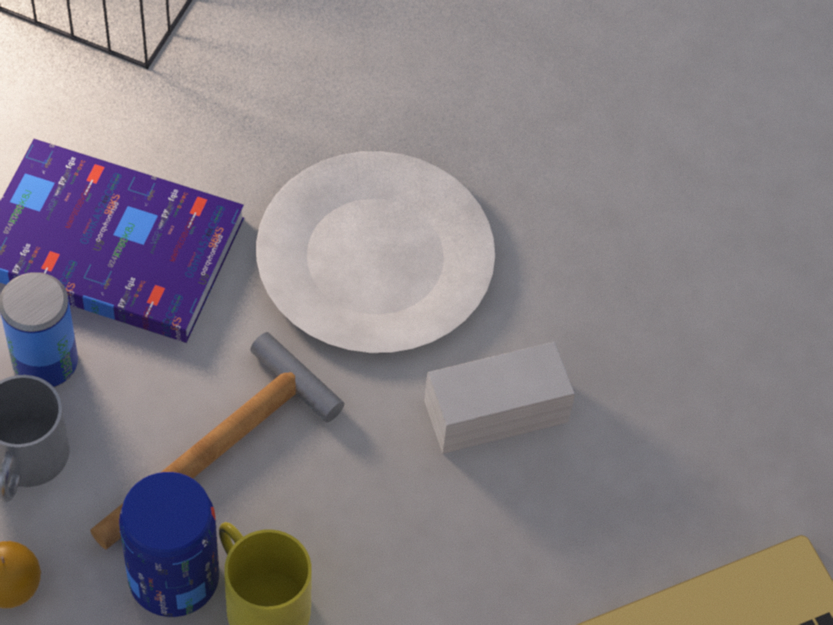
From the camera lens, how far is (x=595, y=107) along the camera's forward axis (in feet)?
7.764

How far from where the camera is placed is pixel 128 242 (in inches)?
87.18

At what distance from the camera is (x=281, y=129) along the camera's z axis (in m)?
2.329

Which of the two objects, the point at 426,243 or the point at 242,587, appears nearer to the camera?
the point at 242,587

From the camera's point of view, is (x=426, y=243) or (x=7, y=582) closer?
(x=7, y=582)

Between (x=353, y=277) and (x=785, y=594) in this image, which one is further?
(x=353, y=277)

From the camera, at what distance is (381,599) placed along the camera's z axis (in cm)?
205.3

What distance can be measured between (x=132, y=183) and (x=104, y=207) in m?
0.041

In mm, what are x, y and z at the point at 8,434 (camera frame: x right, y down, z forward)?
(-402, 121, 2118)

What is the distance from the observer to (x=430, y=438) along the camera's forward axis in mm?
2145

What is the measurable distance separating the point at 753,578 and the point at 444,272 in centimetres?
45.3

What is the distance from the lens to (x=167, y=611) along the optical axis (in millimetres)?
2015

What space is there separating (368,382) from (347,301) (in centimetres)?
9.6

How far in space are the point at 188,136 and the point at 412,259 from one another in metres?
0.286

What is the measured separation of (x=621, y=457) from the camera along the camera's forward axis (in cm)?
214.4

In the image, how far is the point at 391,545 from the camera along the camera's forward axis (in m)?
2.082

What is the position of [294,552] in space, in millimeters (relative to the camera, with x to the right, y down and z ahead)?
(-114, 223, 1996)
